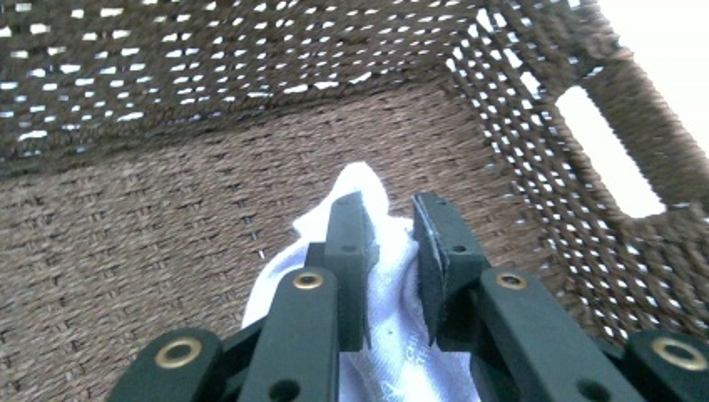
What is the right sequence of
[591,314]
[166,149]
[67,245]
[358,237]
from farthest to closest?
[591,314] → [166,149] → [67,245] → [358,237]

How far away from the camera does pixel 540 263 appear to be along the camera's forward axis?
0.259m

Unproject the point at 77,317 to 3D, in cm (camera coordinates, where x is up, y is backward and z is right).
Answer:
(-6.1, -18.7, -14.4)

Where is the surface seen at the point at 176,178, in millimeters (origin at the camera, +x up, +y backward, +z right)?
(13, -222, -109)

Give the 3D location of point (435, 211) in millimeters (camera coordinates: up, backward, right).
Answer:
(-3, -96, 22)

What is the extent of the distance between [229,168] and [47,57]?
10.1 centimetres

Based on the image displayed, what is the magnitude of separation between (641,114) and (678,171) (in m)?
0.032

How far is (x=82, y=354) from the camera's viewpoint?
181 mm

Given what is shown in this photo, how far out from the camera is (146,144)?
0.732 ft

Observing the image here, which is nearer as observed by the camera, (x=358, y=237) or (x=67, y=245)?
(x=358, y=237)

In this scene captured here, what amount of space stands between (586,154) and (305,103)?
184mm

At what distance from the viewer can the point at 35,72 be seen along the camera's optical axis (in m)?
0.165

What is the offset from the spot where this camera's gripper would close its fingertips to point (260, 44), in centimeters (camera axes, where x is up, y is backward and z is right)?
(9.4, -8.9, -6.3)

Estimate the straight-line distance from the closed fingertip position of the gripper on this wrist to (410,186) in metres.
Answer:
0.147

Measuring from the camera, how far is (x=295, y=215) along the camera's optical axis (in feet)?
0.759

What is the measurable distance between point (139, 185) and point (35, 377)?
0.106 m

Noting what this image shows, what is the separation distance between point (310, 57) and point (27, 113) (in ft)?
0.507

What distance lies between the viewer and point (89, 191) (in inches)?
8.13

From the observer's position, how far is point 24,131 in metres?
0.197

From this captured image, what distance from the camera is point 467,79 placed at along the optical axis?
27.8 centimetres

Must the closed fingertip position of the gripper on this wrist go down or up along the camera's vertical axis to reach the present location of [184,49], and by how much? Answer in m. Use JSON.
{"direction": "up", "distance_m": 0.084}

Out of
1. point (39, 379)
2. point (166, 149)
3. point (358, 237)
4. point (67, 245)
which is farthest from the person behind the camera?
point (166, 149)

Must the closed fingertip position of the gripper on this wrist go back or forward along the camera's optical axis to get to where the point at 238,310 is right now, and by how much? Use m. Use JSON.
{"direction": "forward", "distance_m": 0.092}

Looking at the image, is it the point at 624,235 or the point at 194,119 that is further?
the point at 194,119

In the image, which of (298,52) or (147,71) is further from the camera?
(298,52)

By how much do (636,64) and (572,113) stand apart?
59mm

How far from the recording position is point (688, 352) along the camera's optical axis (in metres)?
0.055
